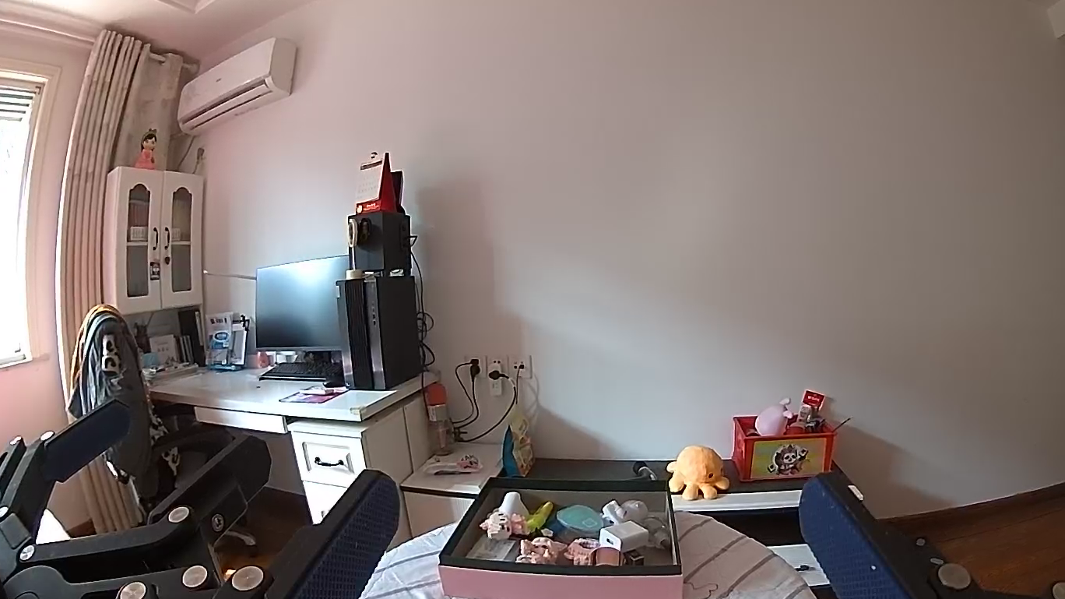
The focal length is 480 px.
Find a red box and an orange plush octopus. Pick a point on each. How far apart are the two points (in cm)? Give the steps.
Red box: at (792, 455), depth ≈ 140.6 cm
Orange plush octopus: at (697, 473), depth ≈ 136.1 cm
Gap across the image ≈ 32.6 cm
Depth gap = 140.6 - 136.1 = 4.5 cm
Straight-line distance = √(gap across the image² + depth gap²) = √(32.6² + 4.5²) = 32.9 cm
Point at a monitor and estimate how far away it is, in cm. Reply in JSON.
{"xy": [295, 297], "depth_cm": 159.3}
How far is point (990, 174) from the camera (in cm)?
139.5
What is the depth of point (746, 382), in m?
1.603
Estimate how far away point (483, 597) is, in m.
0.480
